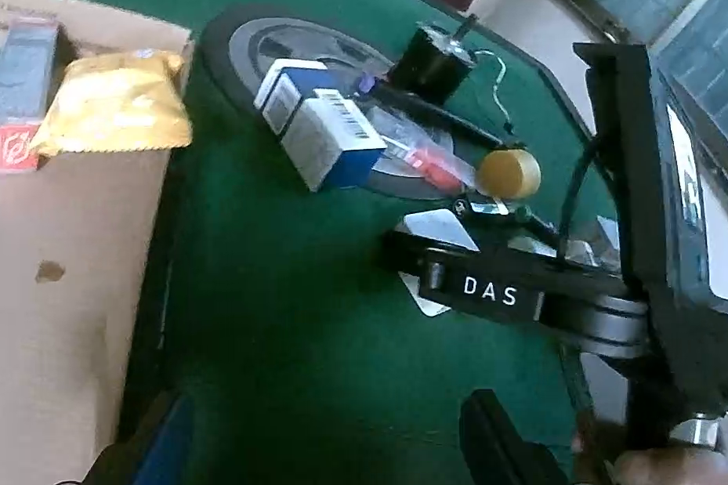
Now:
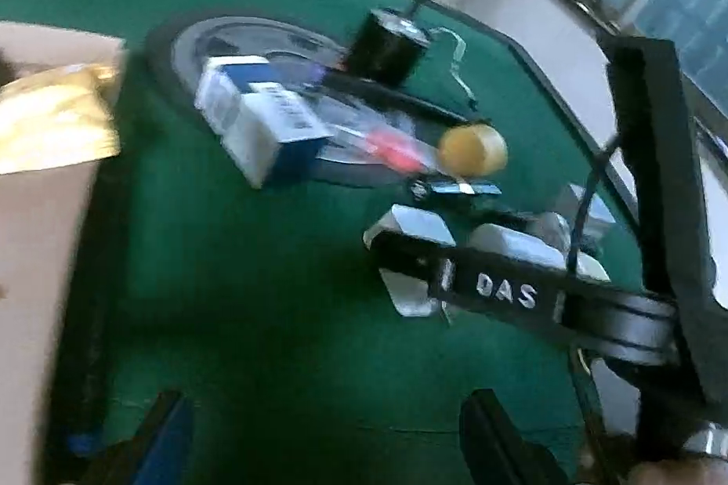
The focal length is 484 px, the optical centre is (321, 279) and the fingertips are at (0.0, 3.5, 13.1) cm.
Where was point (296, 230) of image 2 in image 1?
[349, 237]
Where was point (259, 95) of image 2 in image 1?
[321, 101]
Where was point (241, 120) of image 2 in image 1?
[303, 123]
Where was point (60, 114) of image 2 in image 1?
[134, 98]
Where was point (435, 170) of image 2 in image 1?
[474, 189]
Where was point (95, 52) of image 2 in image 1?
[163, 40]
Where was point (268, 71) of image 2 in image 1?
[327, 78]
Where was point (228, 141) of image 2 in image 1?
[287, 142]
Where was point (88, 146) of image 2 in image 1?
[161, 133]
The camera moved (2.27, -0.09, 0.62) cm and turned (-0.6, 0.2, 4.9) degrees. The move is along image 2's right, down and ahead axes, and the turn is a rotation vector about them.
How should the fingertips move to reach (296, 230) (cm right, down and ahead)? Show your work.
Same point in image 1: (349, 237)
Lens distortion: small
Without the rotation = (349, 237) rotated by (0.6, -0.2, -4.9) degrees = (343, 230)
Parallax in x = 343 − 296 = 47 px
Pixels from centre = 343 − 321 = 22 px
Depth = (focal length × move right − pixels from centre × move ahead) / parallax = (484 × 2.27 − 22 × 0.62) / 47 = (1098.68 − 13.64) / 47 = 1085.04 / 47 = 23.1 cm
Right of the camera = (x − centre x) × depth / focal length = (296 − 321) × 23.1 / 484 = -1.2 cm
Down from the camera = (y − centre y) × depth / focal length = (230 − 279) × 23.1 / 484 = -2.3 cm
From the fingertips = (right, down, depth) − fingertips = (-1.2, -2.3, 23.1) − (0.0, 3.5, 13.1) = (-1.2, -5.8, 10.0) cm
Would closing now pinch that exact spot? no
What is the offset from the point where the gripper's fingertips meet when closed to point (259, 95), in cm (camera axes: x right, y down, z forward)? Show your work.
Same point in image 1: (321, 101)
Lens distortion: small
Without the rotation = (321, 101) rotated by (0.6, -0.2, -4.9) degrees = (304, 96)
Parallax in x = 304 − 259 = 45 px
Pixels from centre = 304 − 321 = -17 px
Depth = (focal length × move right − pixels from centre × move ahead) / parallax = (484 × 2.27 − (-17) × 0.62) / 45 = (1098.68 − (-10.54)) / 45 = 1109.22 / 45 = 24.6 cm
Right of the camera ≈ -3.3 cm
Down from the camera ≈ -10.0 cm
From the fingertips = (right, down, depth) − fingertips = (-3.3, -10.0, 24.6) − (0.0, 3.5, 13.1) = (-3.3, -13.5, 11.5) cm
Would closing now pinch that exact spot? no
